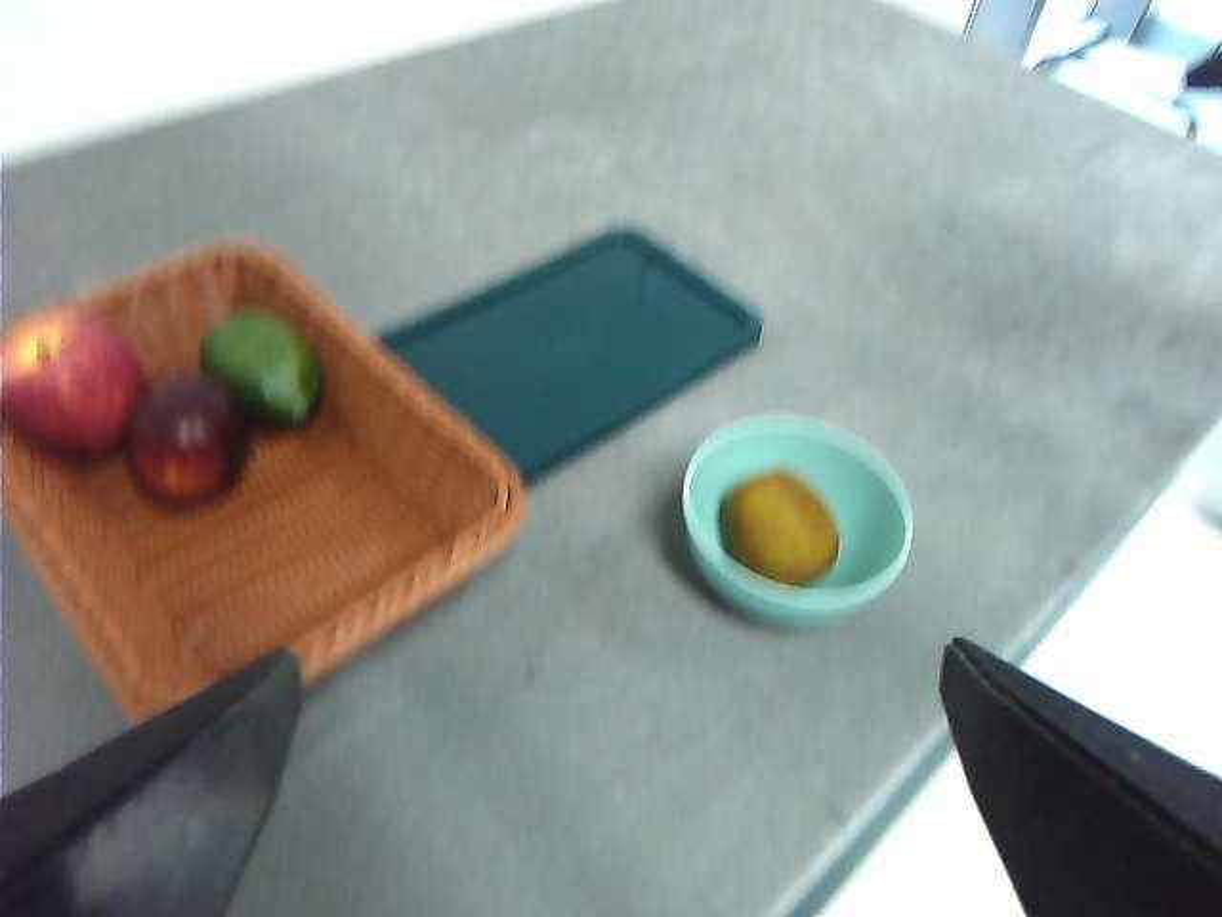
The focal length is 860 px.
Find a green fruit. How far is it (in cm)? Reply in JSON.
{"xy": [256, 352], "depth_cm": 48.6}
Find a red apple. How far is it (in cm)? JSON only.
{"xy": [73, 377], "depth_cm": 44.8}
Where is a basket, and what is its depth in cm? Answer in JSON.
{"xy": [358, 514], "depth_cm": 48.4}
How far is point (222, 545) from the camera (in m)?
0.462
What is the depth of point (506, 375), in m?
0.579
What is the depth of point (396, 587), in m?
0.390
